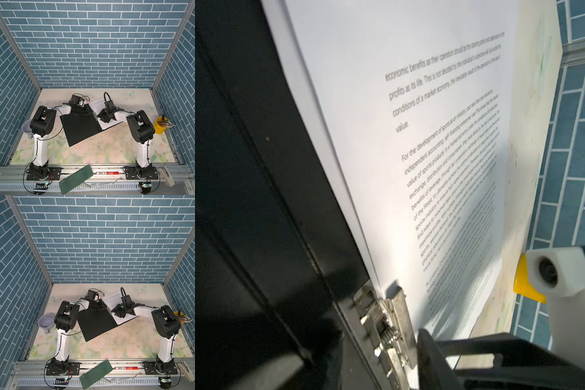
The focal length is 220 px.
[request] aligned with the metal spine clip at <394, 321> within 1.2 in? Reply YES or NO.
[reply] YES.
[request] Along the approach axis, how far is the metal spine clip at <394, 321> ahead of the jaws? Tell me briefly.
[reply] 0.8 in in the pointing direction.
